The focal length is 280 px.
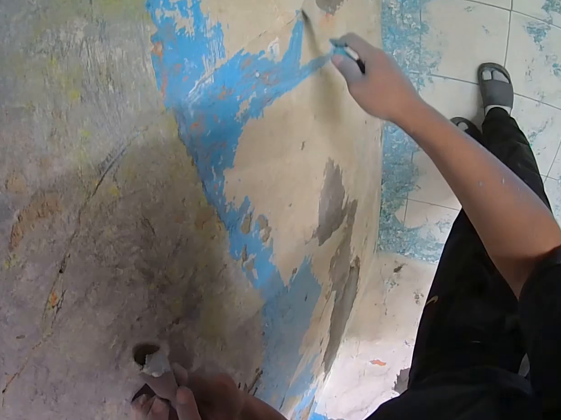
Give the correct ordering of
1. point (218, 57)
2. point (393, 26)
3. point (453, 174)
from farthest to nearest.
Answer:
point (393, 26)
point (453, 174)
point (218, 57)

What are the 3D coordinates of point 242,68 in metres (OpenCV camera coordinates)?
(-0.042, -0.144, 0.257)

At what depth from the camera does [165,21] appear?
164 mm

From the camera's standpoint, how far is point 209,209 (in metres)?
0.258

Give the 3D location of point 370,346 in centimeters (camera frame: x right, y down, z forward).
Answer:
(41.2, 64.5, 115.3)

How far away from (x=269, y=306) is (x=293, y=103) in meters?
0.299

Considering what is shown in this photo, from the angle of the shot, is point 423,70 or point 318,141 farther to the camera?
point 423,70

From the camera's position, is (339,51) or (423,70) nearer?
(339,51)

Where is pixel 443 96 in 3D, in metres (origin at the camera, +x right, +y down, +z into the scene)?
(0.561, -0.420, 0.812)

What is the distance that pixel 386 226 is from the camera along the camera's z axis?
137.8 centimetres

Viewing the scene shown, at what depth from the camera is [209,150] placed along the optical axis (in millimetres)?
244

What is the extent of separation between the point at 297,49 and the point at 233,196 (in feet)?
0.718

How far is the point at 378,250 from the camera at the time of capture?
1534mm

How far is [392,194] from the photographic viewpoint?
1229 mm

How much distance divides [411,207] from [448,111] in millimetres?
526

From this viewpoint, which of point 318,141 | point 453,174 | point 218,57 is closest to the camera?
point 218,57

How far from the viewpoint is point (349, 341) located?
1187 millimetres

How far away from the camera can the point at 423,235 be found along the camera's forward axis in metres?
1.319

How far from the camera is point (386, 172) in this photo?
1.168 metres

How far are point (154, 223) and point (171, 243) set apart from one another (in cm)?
2.8

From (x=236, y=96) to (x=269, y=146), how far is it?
86 mm

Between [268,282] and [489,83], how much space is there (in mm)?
914
